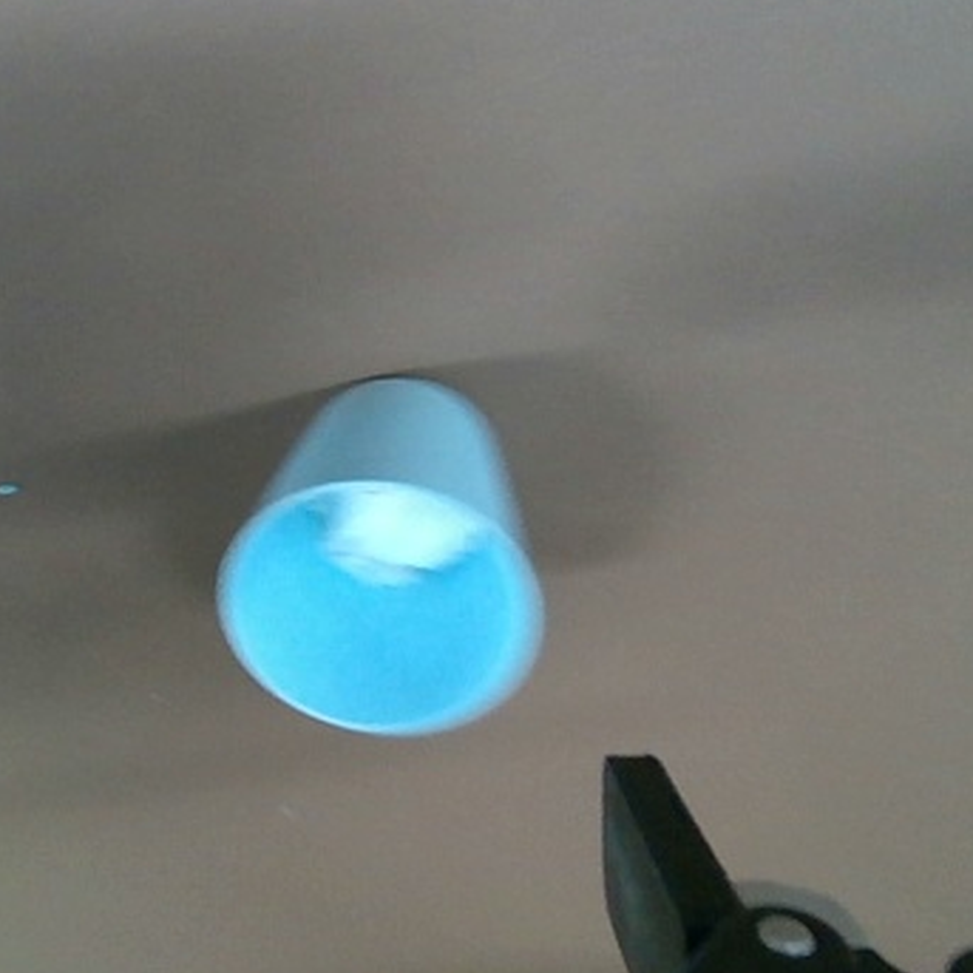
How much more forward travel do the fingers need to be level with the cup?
Approx. 14.5 centimetres.
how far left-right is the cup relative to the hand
1.9 centimetres to the right.
